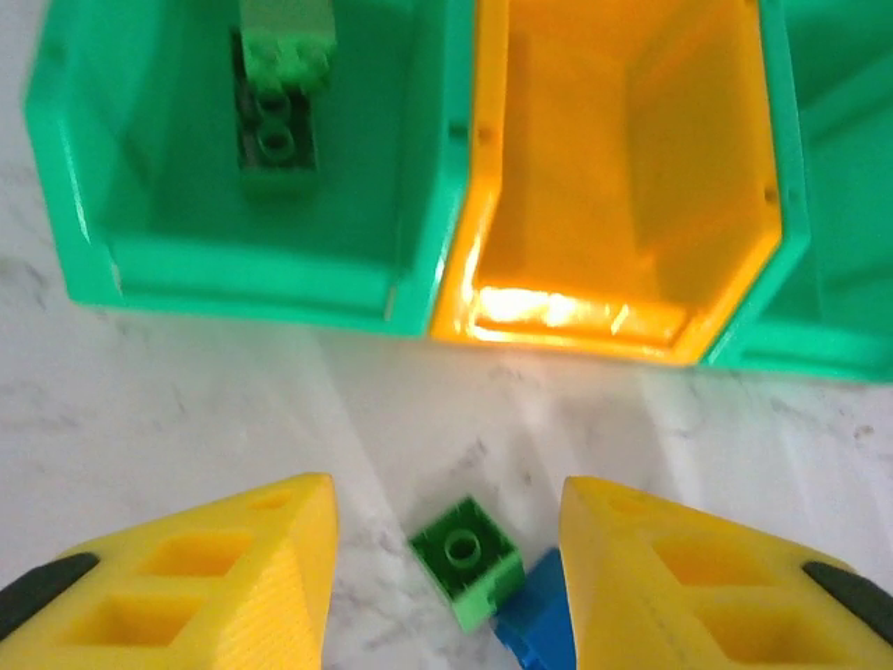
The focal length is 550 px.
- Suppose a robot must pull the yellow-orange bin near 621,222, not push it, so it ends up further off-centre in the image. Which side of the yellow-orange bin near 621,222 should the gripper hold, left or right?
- Right.
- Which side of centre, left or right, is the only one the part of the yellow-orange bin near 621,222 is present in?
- Right.
